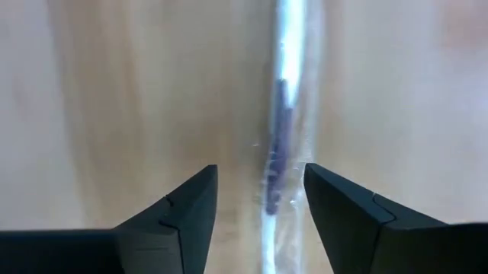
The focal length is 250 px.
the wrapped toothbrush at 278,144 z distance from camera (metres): 0.11
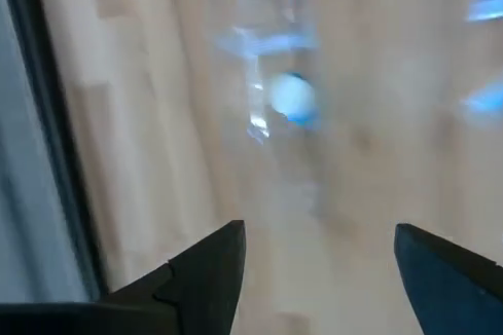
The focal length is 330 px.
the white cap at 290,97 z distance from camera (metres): 0.33
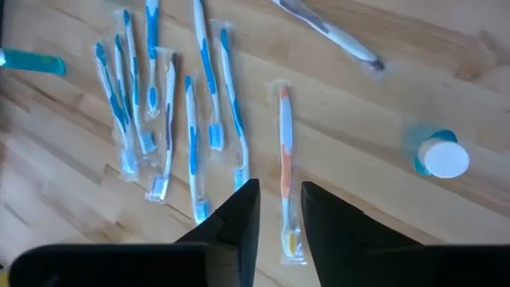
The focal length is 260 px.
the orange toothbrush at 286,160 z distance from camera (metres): 0.29
